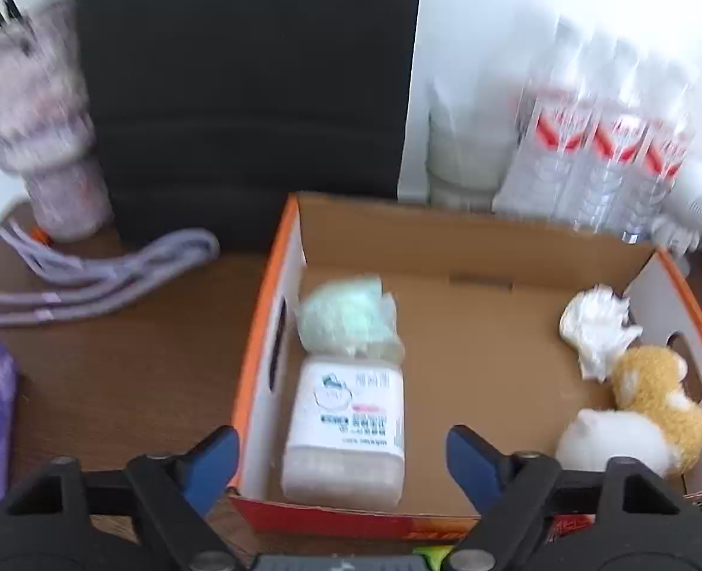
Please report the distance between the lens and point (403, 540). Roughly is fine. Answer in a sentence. The camera is 22 centimeters from point (403, 540).
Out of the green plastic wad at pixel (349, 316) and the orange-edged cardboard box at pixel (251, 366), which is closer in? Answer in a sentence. That's the orange-edged cardboard box.
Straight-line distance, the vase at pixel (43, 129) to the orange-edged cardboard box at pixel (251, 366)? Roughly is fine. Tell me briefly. 29 centimeters
